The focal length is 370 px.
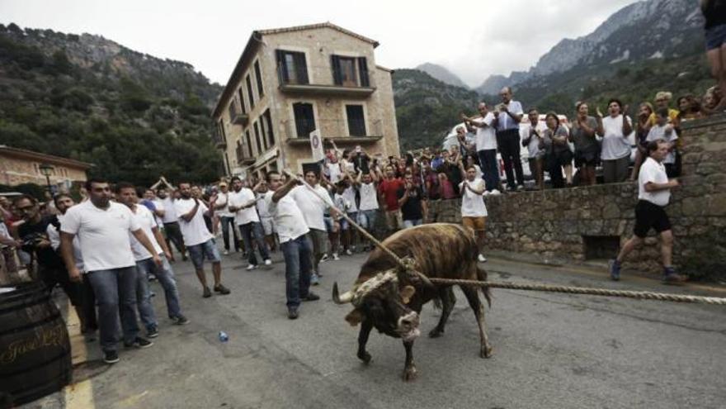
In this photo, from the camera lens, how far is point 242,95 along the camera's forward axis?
93.1 ft

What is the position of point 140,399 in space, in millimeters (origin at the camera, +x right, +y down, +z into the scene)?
(-1970, 1725, 3312)

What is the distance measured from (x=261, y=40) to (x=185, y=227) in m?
18.8

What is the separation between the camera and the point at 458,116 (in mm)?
53500

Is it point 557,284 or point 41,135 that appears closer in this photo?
point 557,284

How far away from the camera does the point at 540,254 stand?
7.39m

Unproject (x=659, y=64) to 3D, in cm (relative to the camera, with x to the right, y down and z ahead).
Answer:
(3364, -1591, 4241)

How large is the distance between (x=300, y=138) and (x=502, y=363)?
69.4 ft

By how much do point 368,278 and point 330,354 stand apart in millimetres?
1120

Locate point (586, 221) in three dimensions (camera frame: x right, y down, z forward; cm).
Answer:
(392, 30, 655)

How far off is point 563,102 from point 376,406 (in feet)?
173

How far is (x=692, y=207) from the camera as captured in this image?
17.3 feet

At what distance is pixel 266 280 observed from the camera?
7.36 meters

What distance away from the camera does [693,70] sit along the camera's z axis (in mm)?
33156

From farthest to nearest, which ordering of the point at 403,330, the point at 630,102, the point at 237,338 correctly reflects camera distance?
the point at 630,102 → the point at 237,338 → the point at 403,330

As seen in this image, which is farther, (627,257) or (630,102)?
(630,102)

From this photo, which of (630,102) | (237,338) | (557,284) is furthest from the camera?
(630,102)

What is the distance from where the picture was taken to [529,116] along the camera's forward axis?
26.9 feet

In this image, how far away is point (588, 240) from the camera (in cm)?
670

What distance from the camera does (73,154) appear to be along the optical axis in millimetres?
41438

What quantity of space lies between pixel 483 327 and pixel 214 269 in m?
4.73

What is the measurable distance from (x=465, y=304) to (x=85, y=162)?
47.6 meters

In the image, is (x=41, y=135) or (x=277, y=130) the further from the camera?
(x=41, y=135)
